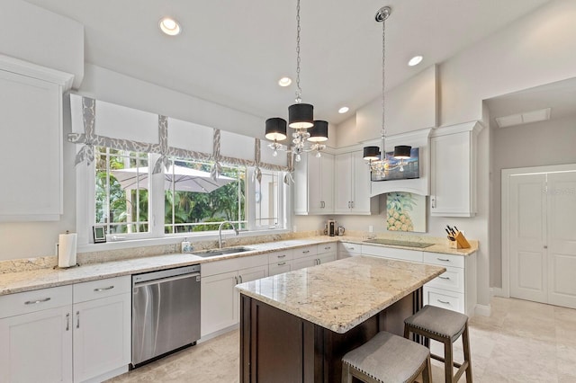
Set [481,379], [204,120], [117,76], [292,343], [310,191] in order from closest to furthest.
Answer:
[292,343] → [481,379] → [117,76] → [204,120] → [310,191]

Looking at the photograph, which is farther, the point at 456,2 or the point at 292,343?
the point at 456,2

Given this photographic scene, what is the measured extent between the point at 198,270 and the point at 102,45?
2385 millimetres

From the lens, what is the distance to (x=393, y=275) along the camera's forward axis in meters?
2.18

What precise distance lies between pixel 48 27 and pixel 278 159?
9.85ft

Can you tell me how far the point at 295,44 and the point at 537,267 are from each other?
488 cm

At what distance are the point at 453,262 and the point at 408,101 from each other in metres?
2.44

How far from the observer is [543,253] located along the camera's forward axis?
422 centimetres

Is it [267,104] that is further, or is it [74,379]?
[267,104]

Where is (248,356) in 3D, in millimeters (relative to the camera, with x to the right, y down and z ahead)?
(-279, 1177, 1951)

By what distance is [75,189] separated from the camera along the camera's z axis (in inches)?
105

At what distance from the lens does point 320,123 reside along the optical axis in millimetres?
2146

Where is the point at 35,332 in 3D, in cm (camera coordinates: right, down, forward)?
(-184, 103, 200)

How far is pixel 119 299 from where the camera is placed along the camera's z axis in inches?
93.6

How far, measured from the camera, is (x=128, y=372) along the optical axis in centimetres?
246

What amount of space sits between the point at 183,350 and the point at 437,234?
3749 millimetres

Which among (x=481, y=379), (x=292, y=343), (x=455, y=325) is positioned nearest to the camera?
(x=292, y=343)

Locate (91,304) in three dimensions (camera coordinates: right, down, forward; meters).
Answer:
(-1.61, 0.92, 2.24)

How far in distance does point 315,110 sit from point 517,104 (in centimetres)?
284

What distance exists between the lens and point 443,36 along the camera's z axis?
350cm

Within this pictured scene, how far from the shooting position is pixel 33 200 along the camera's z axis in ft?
7.13

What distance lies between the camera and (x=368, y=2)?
9.14 ft

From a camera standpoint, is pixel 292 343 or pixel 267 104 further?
pixel 267 104
